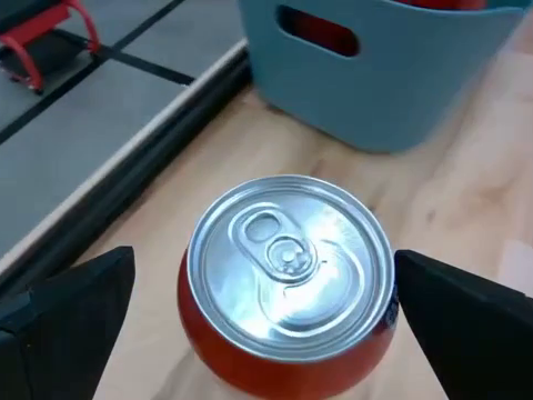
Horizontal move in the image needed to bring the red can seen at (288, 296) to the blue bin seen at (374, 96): right.
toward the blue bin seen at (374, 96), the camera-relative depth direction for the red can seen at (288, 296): farther
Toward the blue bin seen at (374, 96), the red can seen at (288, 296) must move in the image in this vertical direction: up.
